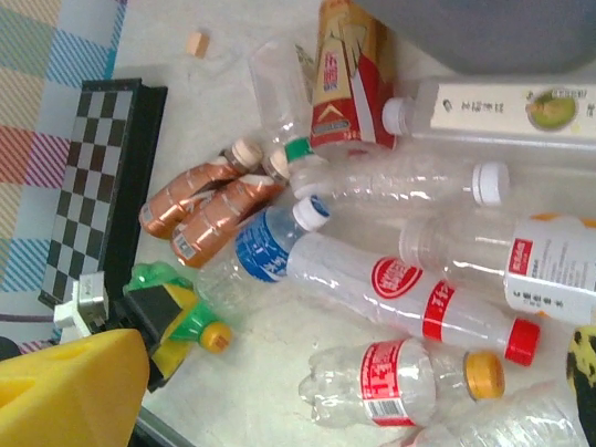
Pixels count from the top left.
[request] A person stands across from the camera looking straight at it. To that person, is the white-labelled bottle at pixel (401, 382) on the right or left side of the red cap at pixel (524, 338)?
(A) left (B) right
[reply] B
[request] In the camera image, which way should you move to go from the red cap at pixel (524, 338) toward the white-labelled bottle at pixel (401, 382), right or left?
(A) right (B) left
[reply] B
[request] Taking image rows numbered from the bottom, is the row of the red cap at pixel (524, 338) minus the row of the white cap at pixel (490, 175) negative or positive?
(A) negative (B) positive
[reply] A
